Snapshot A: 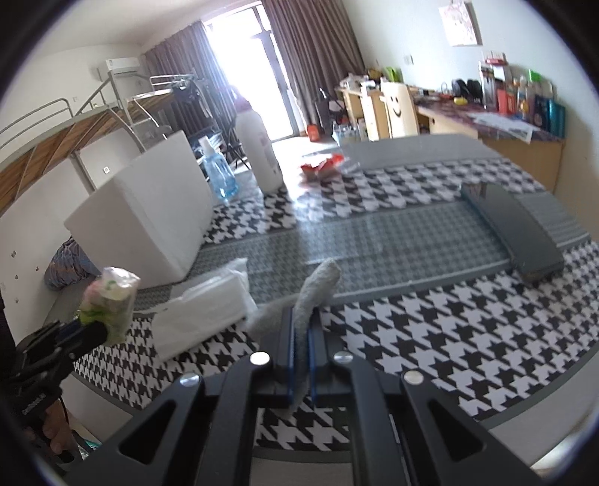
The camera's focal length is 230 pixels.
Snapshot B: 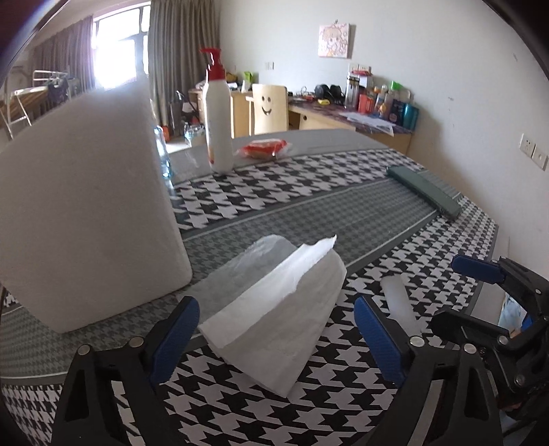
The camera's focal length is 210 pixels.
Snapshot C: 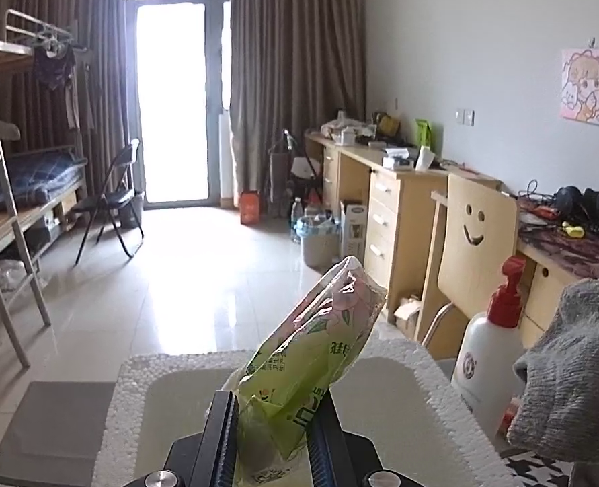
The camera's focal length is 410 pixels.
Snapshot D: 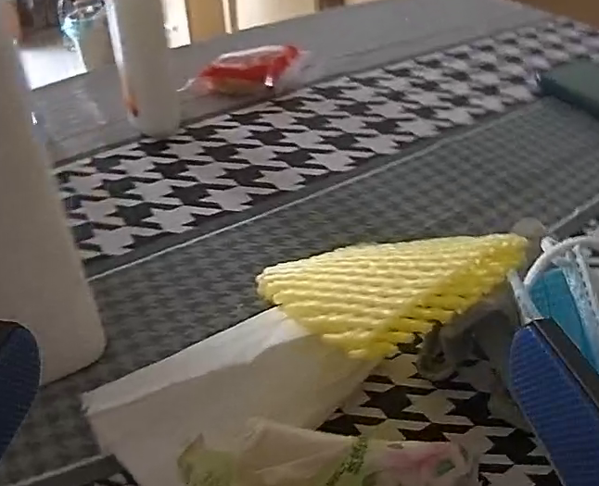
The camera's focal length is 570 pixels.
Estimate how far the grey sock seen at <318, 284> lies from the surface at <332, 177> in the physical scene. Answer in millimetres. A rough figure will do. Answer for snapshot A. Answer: Around 288 millimetres, point to point.
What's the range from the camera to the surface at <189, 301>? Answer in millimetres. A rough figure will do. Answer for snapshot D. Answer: Roughly 268 millimetres.
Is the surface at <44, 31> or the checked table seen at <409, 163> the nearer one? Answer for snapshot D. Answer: The checked table seen at <409, 163> is closer to the camera.
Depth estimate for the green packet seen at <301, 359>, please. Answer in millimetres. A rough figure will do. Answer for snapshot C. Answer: Close to 113 millimetres.
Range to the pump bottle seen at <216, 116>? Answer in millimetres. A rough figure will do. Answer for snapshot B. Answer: I'd say 252 millimetres.
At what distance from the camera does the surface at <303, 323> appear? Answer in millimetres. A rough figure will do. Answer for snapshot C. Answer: About 122 millimetres from the camera.
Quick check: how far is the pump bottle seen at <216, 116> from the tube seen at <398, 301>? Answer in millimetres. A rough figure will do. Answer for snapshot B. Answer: Around 311 millimetres, point to point.
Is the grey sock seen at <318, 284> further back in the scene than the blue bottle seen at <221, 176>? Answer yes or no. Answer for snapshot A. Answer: No
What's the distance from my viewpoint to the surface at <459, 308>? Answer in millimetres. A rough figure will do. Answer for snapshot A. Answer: Its depth is about 147 millimetres.
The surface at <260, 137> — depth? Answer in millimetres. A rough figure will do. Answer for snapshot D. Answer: I'd say 386 millimetres.
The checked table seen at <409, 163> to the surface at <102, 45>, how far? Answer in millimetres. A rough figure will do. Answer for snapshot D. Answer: My estimate is 2423 millimetres.
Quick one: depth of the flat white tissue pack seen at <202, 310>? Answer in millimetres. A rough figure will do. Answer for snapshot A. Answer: About 189 millimetres.
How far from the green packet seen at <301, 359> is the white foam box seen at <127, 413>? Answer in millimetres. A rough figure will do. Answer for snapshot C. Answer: Best guess: 109 millimetres.
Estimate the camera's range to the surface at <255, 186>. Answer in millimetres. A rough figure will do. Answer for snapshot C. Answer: It's roughly 3606 millimetres from the lens.
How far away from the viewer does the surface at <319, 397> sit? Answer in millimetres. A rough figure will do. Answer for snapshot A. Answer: The surface at <319, 397> sits about 64 millimetres away.
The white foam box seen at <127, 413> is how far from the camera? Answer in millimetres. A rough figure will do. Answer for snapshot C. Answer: Roughly 170 millimetres.
